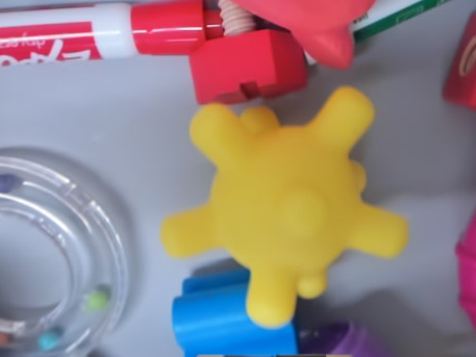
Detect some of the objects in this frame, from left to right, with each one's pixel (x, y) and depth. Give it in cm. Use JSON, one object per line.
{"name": "red wooden block", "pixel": [266, 64], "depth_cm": 16.0}
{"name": "yellow spiky rubber toy", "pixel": [285, 202], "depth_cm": 14.0}

